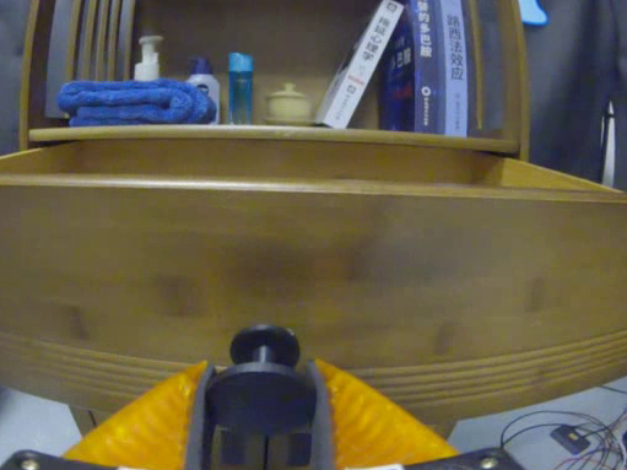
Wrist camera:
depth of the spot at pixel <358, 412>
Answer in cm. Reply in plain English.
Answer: The camera sees the spot at pixel <358, 412> at a depth of 11.2 centimeters.
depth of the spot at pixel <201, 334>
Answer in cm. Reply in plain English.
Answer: The camera sees the spot at pixel <201, 334> at a depth of 15.6 centimeters.
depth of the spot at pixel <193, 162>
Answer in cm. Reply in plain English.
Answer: The camera sees the spot at pixel <193, 162> at a depth of 37.5 centimeters.
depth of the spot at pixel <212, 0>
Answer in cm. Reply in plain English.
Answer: The camera sees the spot at pixel <212, 0> at a depth of 62.0 centimeters.
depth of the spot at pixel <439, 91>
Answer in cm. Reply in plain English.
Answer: The camera sees the spot at pixel <439, 91> at a depth of 51.0 centimeters.
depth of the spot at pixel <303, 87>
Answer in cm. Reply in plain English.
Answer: The camera sees the spot at pixel <303, 87> at a depth of 69.6 centimeters.
